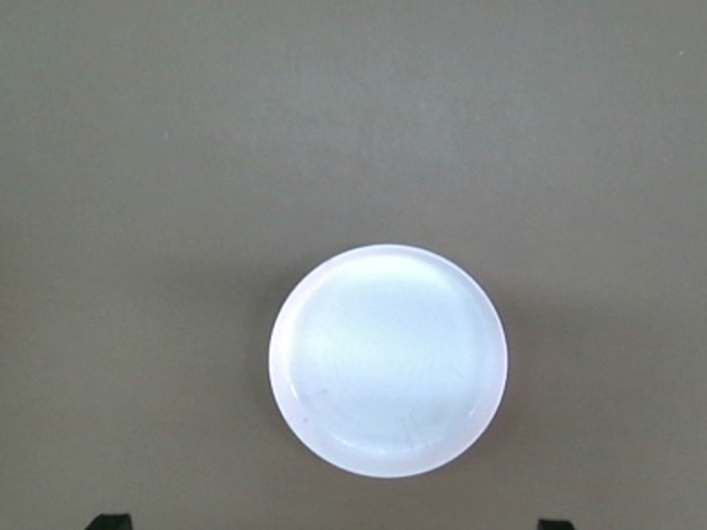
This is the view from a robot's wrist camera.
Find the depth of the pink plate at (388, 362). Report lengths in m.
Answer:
The camera is 0.544 m from the pink plate at (388, 362).
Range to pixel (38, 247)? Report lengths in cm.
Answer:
Estimated at 56.2 cm.
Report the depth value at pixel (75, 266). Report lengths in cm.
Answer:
56.2 cm or so.
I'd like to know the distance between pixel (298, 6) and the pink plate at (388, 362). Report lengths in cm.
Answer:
28.3 cm or so.
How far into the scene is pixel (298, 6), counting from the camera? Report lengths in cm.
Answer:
Somewhere near 52.9 cm.
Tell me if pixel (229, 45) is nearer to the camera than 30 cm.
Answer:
No.
